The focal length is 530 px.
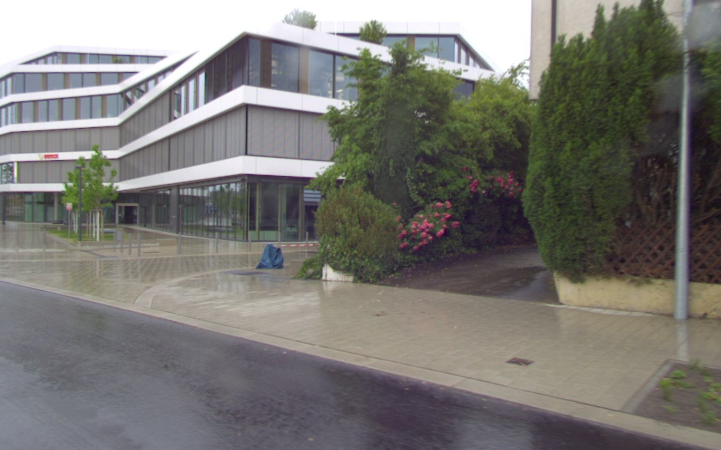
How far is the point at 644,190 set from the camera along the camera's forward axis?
24.7 ft

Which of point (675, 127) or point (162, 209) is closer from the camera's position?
point (675, 127)

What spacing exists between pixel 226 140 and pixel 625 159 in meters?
31.1

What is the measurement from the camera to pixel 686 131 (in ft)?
28.0

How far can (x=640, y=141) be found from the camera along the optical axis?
7.03 meters

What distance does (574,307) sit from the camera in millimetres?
8137

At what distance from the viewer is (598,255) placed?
7.75 meters

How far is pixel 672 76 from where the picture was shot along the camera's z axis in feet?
21.7

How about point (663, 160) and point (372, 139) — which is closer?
point (663, 160)

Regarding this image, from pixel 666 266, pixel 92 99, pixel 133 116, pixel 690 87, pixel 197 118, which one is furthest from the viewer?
pixel 92 99

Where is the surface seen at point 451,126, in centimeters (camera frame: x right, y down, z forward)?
(235, -247, 1354)

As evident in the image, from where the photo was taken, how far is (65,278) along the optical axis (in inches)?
540

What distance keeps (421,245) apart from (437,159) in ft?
9.03

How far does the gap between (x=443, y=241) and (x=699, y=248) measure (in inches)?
280

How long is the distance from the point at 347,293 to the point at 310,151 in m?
24.7

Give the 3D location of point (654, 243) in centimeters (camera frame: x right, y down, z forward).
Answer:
(417, 25, 754)

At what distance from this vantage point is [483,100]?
17.2 m

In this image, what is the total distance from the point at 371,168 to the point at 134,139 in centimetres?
5509

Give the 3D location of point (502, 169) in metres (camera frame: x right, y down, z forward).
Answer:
(4.40, -1.69, 16.37)

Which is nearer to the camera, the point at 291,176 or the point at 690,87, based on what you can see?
the point at 690,87

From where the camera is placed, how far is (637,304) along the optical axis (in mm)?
7650

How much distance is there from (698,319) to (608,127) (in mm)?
2759

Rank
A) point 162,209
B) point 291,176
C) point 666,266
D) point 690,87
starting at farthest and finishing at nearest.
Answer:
point 162,209 > point 291,176 > point 666,266 > point 690,87
